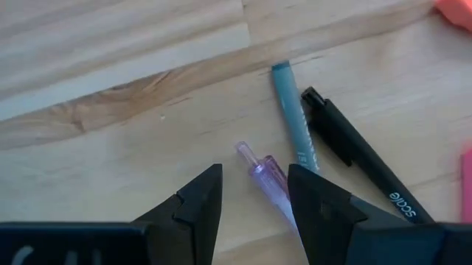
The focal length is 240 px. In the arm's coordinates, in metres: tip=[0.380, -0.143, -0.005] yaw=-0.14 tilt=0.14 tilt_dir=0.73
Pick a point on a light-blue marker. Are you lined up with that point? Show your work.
Light-blue marker: at (282, 73)
Spot straight below the gripper: (258, 172)
Offset right in the image: about 0.010 m
Offset up in the image: about 0.045 m
Image right, in the arm's axes = (cos(yaw), sin(yaw)) = (cos(-0.14), sin(-0.14)) = (0.990, -0.140)
Image up, in the arm's axes = (-sin(yaw), cos(yaw)) = (0.140, 0.990)
Move = offset right * image right + offset up * image up = 0.010 * (0.990, -0.140) + 0.045 * (0.140, 0.990) = (0.016, 0.043) m
Target = tip + move = (0.380, -0.143) + (0.016, 0.043) = (0.396, -0.100) m
Distance to move = sqrt(0.016^2 + 0.043^2) = 0.046 m
Lined up (within 0.02 m)? 0.046 >= 0.02, so no
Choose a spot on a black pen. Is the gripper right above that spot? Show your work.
Black pen: at (330, 124)
Spot straight below the gripper: (258, 172)
Offset right in the image: about 0.032 m
Offset up in the image: about 0.023 m
Image right, in the arm's axes = (cos(yaw), sin(yaw)) = (cos(-0.14), sin(-0.14)) = (0.990, -0.140)
Image up, in the arm's axes = (-sin(yaw), cos(yaw)) = (0.140, 0.990)
Move = offset right * image right + offset up * image up = 0.032 * (0.990, -0.140) + 0.023 * (0.140, 0.990) = (0.035, 0.018) m
Target = tip + move = (0.380, -0.143) + (0.035, 0.018) = (0.415, -0.125) m
Distance to move = sqrt(0.035^2 + 0.018^2) = 0.039 m
Lined up (within 0.02 m)? 0.039 >= 0.02, so no
